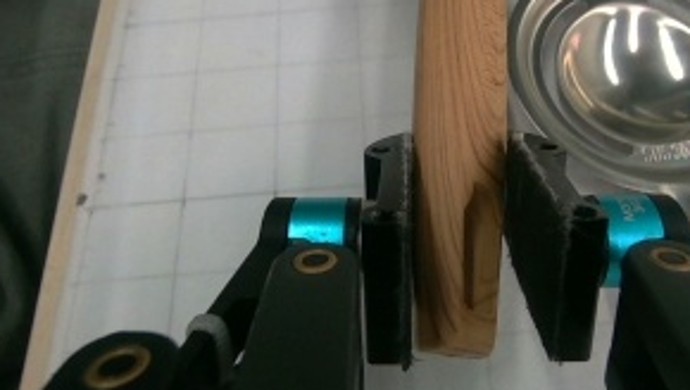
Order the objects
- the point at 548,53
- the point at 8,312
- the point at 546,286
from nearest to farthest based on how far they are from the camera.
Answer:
the point at 546,286
the point at 548,53
the point at 8,312

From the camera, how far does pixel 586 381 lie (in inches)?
4.31

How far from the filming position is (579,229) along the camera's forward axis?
0.214ft

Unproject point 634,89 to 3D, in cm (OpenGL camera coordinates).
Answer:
(7.4, 2.7, -12.3)

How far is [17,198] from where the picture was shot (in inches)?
10.26

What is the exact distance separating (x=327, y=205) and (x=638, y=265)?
0.139 ft

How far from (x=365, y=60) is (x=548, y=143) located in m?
0.078

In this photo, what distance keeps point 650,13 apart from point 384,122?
3.18 inches

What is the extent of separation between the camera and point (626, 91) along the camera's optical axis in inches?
4.83

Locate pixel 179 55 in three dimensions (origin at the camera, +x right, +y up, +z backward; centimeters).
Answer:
(-4.8, 4.1, -15.6)

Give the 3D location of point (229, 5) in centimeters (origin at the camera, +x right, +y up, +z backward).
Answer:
(-3.5, 5.9, -16.1)

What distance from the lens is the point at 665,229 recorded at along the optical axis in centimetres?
6.6

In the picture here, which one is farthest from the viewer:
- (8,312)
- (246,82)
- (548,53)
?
(8,312)

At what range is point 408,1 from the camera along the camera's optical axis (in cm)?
15.4

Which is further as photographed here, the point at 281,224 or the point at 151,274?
the point at 151,274

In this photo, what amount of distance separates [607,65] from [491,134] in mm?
64

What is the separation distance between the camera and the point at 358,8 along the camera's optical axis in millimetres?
155

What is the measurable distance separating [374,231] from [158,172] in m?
0.090

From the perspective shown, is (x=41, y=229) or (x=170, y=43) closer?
(x=170, y=43)

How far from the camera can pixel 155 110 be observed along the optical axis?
150 millimetres

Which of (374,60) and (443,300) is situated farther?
(374,60)

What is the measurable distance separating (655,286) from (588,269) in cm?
1.0

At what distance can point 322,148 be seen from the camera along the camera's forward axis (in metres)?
0.139
